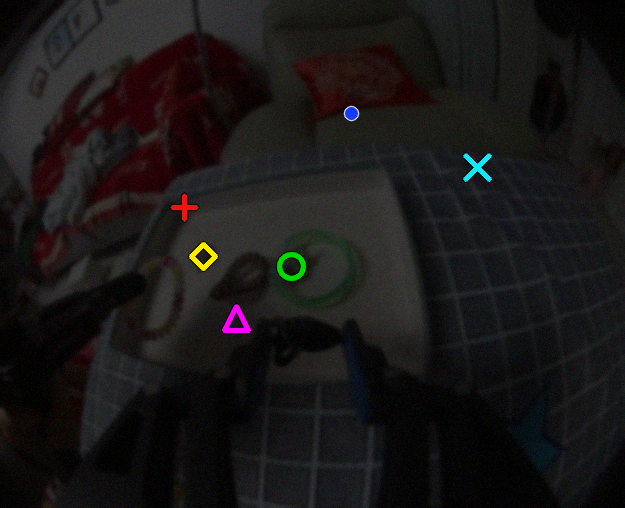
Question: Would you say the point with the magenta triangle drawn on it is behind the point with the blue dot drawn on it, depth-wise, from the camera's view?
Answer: No

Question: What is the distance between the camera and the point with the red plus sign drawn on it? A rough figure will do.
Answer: Approximately 30 cm

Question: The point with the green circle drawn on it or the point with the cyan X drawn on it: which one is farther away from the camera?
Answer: The point with the cyan X drawn on it

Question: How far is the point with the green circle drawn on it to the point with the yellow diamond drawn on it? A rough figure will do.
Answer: Approximately 11 cm

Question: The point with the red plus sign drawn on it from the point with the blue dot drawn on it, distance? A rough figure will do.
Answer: Approximately 56 cm

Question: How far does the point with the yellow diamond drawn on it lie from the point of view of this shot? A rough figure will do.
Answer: Approximately 25 cm

